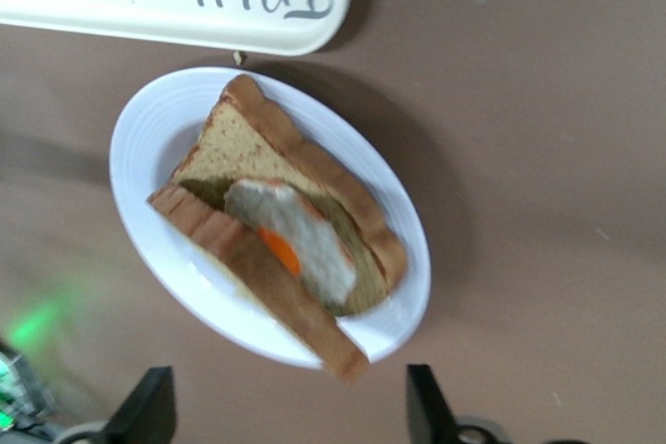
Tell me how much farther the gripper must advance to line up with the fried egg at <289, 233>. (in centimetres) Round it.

10 centimeters

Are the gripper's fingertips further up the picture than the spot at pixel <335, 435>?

yes

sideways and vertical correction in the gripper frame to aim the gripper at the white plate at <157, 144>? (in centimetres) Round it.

left 9 centimeters / up 8 centimeters

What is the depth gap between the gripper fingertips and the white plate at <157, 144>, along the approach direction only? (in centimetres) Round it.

15 centimeters

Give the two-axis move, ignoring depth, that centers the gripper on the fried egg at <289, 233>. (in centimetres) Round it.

left 1 centimeter / up 3 centimeters

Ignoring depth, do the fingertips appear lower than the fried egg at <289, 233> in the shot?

yes

